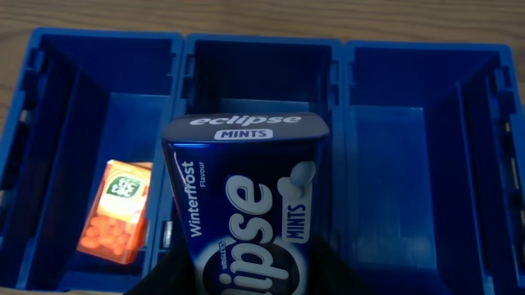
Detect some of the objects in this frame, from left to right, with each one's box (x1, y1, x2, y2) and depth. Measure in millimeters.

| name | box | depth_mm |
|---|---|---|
| blue plastic bin | [0, 29, 525, 295] | 220 |
| orange tic tac box | [77, 160, 151, 264] | 176 |

